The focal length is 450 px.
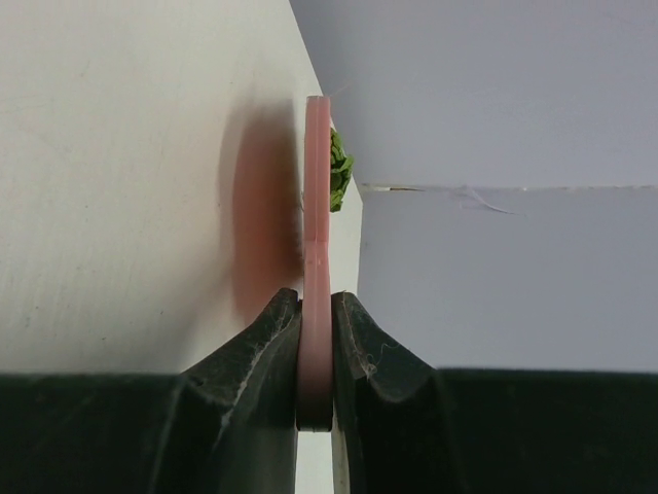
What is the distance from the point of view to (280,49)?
23.7 cm

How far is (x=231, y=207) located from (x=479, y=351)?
16.17 inches

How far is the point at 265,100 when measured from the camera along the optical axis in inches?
8.52

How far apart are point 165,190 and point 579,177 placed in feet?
1.69

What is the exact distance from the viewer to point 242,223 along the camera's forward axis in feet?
0.62

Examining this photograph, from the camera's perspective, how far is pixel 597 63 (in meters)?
0.34

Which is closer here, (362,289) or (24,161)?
(24,161)

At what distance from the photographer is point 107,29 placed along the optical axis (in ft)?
0.35

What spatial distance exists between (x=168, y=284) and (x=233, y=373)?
64mm

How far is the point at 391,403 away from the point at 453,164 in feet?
1.65

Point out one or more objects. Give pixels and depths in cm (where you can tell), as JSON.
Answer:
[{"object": "olive green scrap", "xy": [338, 170]}, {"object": "pink brush", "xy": [316, 226], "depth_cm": 15.3}]

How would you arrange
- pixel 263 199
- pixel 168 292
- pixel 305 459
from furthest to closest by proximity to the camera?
pixel 305 459, pixel 263 199, pixel 168 292

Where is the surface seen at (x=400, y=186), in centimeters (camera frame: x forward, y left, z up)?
(57.7, -9.2, 7.7)

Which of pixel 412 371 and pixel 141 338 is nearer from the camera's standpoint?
pixel 412 371

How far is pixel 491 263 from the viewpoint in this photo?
0.53 metres

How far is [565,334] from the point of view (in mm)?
491

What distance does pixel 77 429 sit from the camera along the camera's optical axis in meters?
0.03

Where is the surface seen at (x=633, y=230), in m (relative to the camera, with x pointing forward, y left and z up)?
(0.507, -0.347, 0.019)
